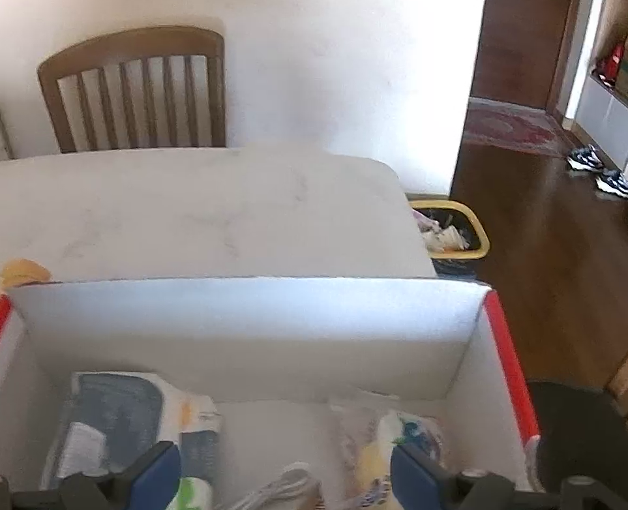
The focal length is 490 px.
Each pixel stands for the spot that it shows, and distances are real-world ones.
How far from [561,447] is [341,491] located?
519 millimetres

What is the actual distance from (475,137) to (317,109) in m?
1.44

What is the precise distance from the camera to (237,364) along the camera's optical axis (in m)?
0.29

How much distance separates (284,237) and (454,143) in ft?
3.15

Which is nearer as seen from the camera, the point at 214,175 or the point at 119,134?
the point at 214,175

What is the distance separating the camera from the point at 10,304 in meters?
0.24

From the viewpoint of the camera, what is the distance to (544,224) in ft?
6.12

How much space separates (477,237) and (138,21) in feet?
3.42

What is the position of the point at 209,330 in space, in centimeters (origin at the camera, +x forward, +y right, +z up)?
(27.0, -5.9, -4.2)

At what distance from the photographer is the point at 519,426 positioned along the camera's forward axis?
0.646ft

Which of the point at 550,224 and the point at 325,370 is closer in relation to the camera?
the point at 325,370

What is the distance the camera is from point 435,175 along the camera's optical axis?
1.34 meters

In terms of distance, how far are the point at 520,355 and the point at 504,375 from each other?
4.099ft

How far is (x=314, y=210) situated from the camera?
19.43 inches

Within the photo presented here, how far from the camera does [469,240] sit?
1304 mm

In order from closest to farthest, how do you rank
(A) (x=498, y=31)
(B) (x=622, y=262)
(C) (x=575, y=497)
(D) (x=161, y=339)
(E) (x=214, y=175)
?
1. (C) (x=575, y=497)
2. (D) (x=161, y=339)
3. (E) (x=214, y=175)
4. (B) (x=622, y=262)
5. (A) (x=498, y=31)

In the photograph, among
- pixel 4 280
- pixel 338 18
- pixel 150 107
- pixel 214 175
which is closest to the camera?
pixel 4 280

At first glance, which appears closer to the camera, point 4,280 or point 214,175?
point 4,280

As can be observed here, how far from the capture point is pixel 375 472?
0.759 feet

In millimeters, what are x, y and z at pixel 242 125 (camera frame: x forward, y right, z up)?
(1246, -182, 345)

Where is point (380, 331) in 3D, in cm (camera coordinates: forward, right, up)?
(27.4, 3.8, -4.3)

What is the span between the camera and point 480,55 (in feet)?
8.48

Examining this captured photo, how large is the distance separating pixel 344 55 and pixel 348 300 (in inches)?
39.98
